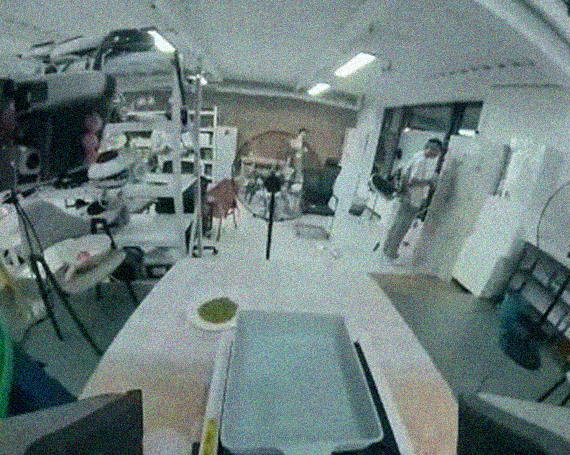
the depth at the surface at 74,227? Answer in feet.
Close to 4.1 feet.

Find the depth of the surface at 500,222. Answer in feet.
Roughly 6.9 feet from the viewpoint.

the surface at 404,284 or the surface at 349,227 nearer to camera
The surface at 404,284, by the look of it.

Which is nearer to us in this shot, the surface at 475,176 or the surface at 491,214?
The nearer one is the surface at 491,214.

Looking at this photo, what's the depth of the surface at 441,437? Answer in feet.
0.9 feet from the camera.

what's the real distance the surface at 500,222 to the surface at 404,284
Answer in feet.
Around 4.0 feet, point to point.

